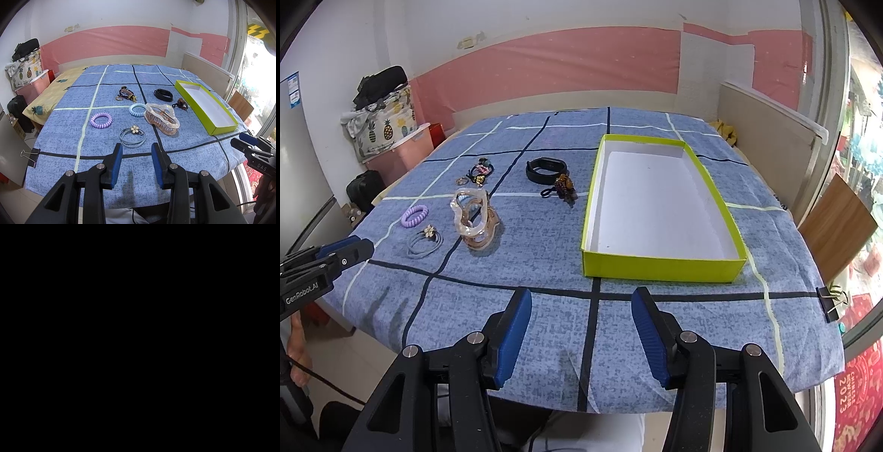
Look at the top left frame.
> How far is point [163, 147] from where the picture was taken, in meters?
0.199 meters
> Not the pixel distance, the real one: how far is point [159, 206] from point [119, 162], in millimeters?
114 millimeters
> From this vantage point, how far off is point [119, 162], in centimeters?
9.4 centimeters
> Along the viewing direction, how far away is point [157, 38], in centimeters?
117.2 centimeters
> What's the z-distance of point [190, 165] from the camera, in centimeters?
16.5 centimeters
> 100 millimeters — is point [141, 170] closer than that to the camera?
no
